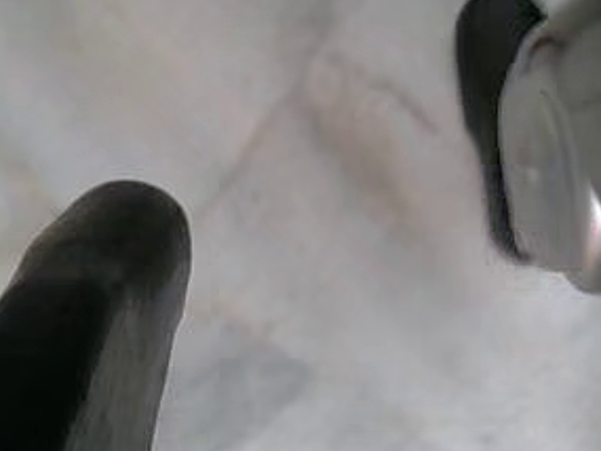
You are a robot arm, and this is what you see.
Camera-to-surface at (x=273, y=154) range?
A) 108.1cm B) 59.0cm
B
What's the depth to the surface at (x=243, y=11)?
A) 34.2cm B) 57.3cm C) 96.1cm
B
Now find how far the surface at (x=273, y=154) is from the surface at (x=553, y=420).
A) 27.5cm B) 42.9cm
A
